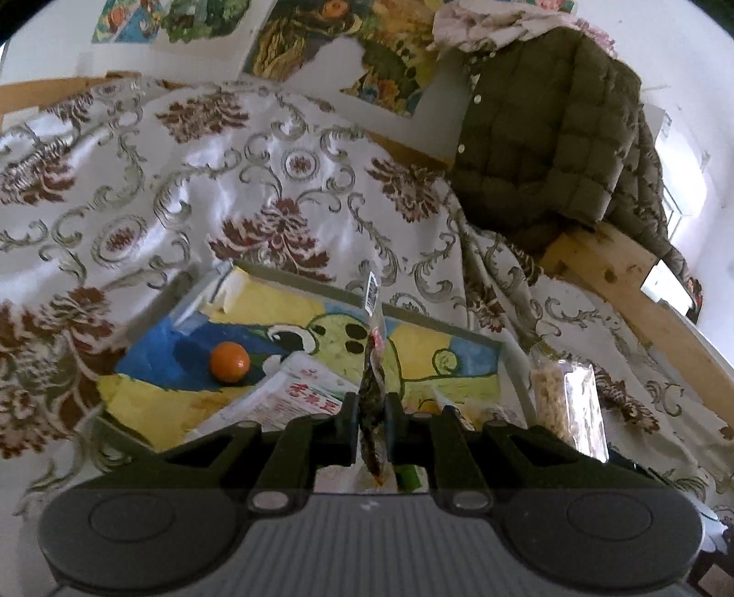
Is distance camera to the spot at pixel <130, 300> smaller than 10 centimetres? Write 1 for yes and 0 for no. 0
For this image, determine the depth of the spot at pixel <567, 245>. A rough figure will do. 60 centimetres
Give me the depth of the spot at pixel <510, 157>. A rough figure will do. 66 centimetres
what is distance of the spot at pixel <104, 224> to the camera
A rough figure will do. 30 centimetres
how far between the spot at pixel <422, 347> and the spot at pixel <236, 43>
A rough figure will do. 94 centimetres
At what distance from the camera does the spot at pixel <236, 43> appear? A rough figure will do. 66 centimetres
